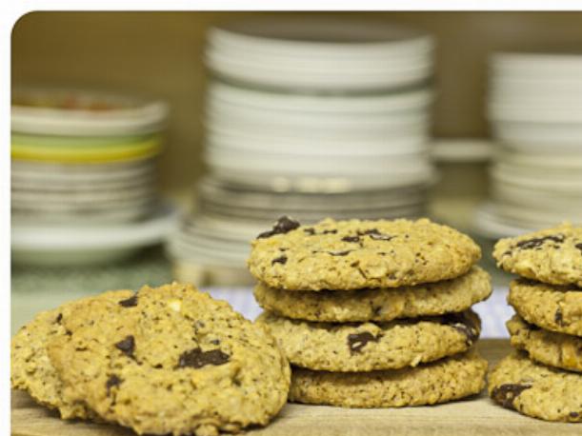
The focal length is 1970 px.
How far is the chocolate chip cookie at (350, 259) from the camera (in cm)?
66.3
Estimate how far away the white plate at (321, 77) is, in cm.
87.9
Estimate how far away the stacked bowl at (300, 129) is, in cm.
89.1
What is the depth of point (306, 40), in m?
0.91
